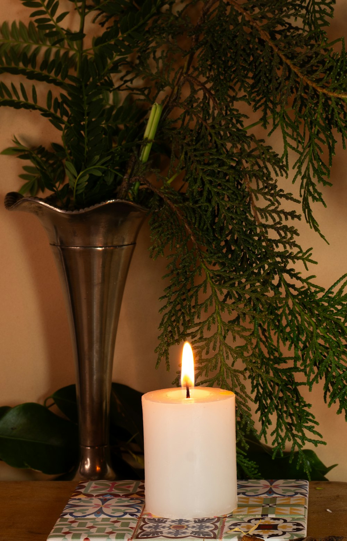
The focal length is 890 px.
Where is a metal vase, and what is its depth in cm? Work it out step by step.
Position in the image: (91, 305)
Endpoints: (85, 209), (100, 478)
Size in the image = sqrt((100 - 85)**2 + (478 - 209)**2) = 269 px
Physical size ~ 23.2 cm
Depth = focal length * physical size / size in the image = 890 * 23.2 / 269 = 76.8 cm
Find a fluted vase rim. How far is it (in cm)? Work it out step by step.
Position in the image: (21, 199)
Endpoints: (3, 201), (146, 208)
Size in the image = sqrt((146 - 3)**2 + (208 - 201)**2) = 143 px
Physical size ~ 11.8 cm
Depth = focal length * physical size / size in the image = 890 * 11.8 / 143 = 73.4 cm
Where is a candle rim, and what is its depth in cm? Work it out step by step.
Position in the image: (184, 401)
Endpoints: (142, 395), (234, 394)
Size in the image = sqrt((234 - 142)**2 + (395 - 394)**2) = 92 px
Physical size ~ 6.7 cm
Depth = focal length * physical size / size in the image = 890 * 6.7 / 92 = 64.8 cm
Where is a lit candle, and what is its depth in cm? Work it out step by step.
Position in the image: (189, 449)
Endpoints: (186, 342), (191, 517)
Size in the image = sqrt((191 - 186)**2 + (517 - 342)**2) = 175 px
Physical size ~ 12.4 cm
Depth = focal length * physical size / size in the image = 890 * 12.4 / 175 = 63.1 cm
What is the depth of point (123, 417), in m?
0.840
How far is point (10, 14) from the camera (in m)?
0.850
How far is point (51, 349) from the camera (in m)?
0.875
